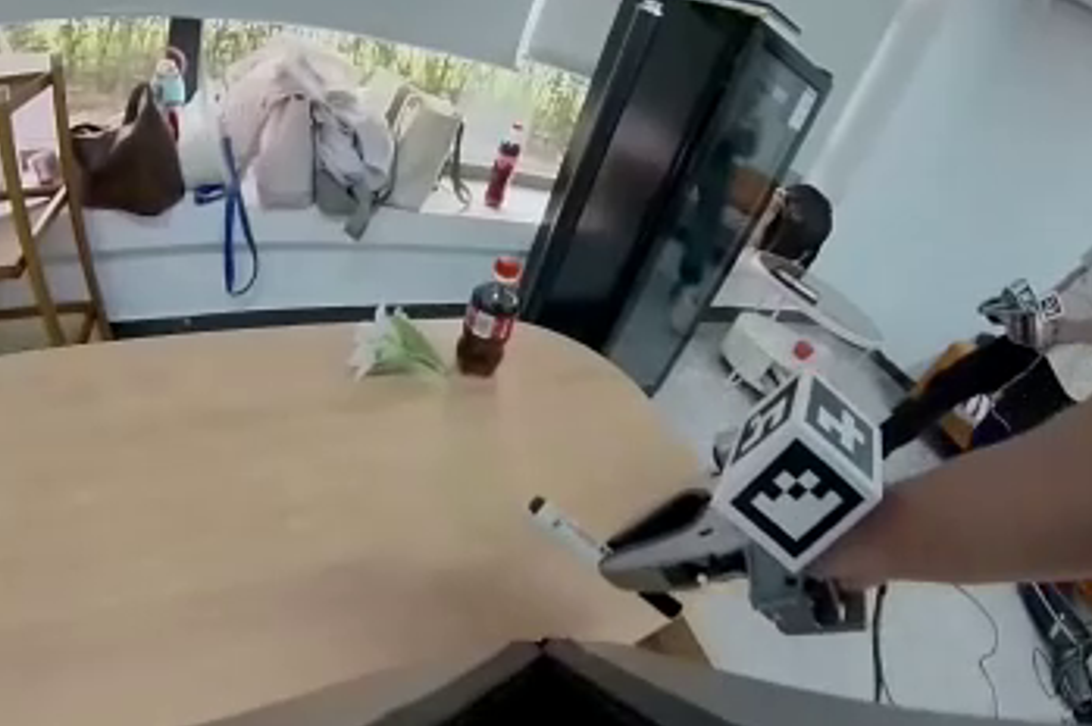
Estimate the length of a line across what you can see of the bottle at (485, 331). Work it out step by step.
Physical size: about 15.5 cm
Edge pixels: (472, 373), (510, 257)
Size in the image = sqrt((510 - 472)^2 + (373 - 257)^2) = 122 px
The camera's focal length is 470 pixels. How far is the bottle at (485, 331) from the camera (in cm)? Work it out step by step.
Depth = focal length * physical size / size in the image = 470 * 15.5 / 122 = 59.7 cm
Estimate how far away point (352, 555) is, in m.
0.39
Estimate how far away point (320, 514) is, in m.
0.40
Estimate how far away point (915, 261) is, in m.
2.15
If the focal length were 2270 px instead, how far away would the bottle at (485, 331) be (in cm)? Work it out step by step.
Depth = focal length * physical size / size in the image = 2270 * 15.5 / 122 = 288.4 cm
